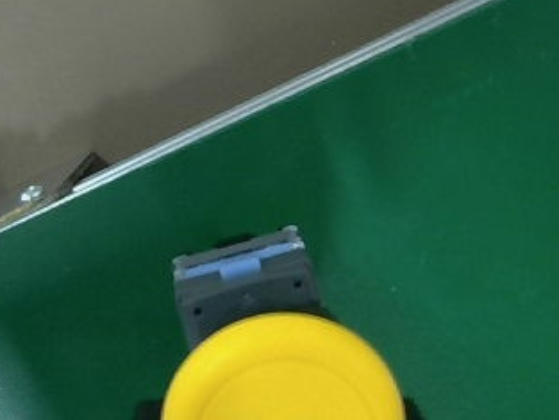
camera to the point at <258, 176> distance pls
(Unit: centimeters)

~21.0 cm

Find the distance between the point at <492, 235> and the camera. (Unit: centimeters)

~21.9 cm

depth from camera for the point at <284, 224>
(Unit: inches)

~8.4 in

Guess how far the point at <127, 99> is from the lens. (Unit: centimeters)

~27.7 cm

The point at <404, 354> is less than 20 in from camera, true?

Yes

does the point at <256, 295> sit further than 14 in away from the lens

No

